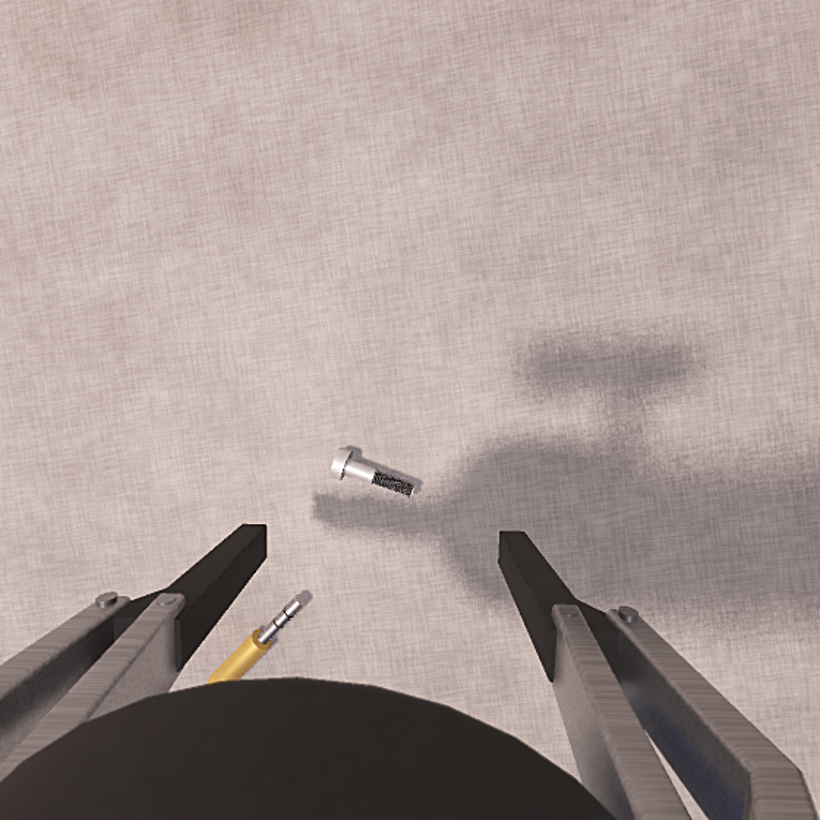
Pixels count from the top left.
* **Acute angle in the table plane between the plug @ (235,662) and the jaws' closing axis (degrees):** 48
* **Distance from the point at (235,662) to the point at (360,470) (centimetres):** 11
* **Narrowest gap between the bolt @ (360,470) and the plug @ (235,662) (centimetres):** 6
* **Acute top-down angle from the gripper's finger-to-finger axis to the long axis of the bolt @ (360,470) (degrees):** 19
